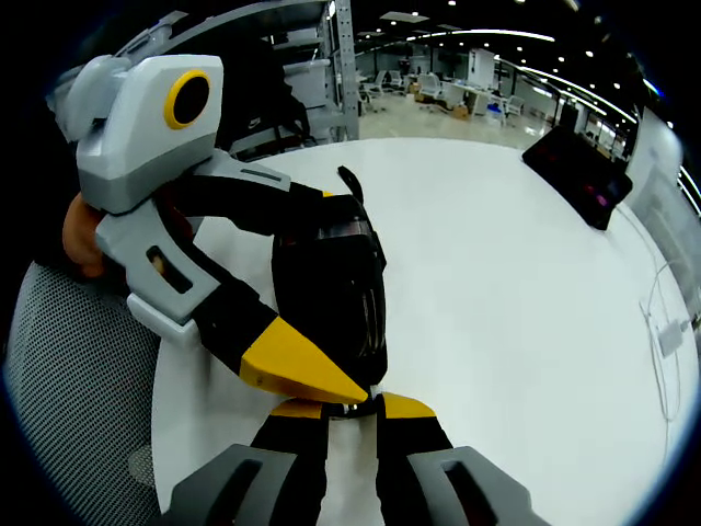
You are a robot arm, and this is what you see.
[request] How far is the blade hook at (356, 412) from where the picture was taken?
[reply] Approximately 0.113 m
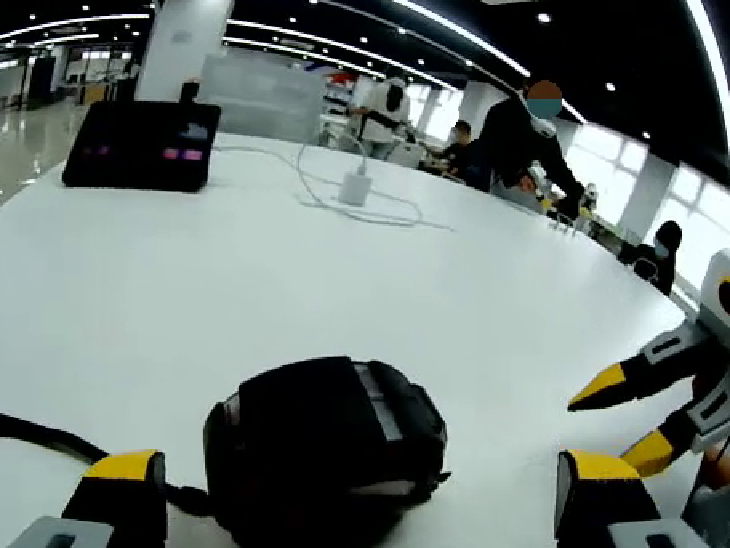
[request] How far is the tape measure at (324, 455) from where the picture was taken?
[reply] Approximately 0.079 m
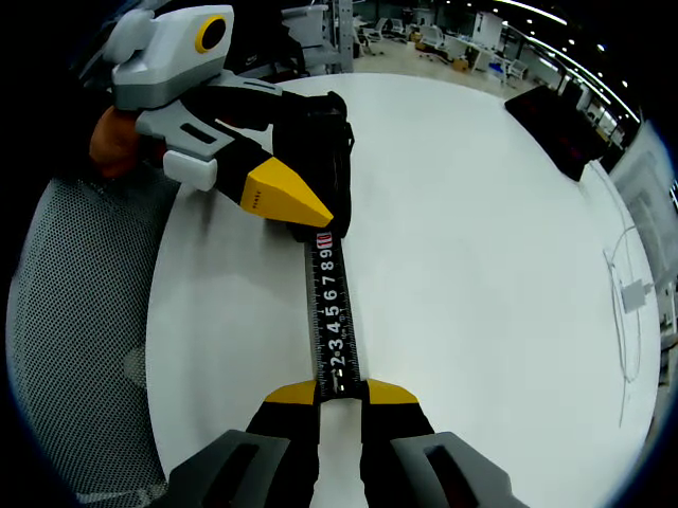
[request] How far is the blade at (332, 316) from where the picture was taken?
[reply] Approximately 0.119 m
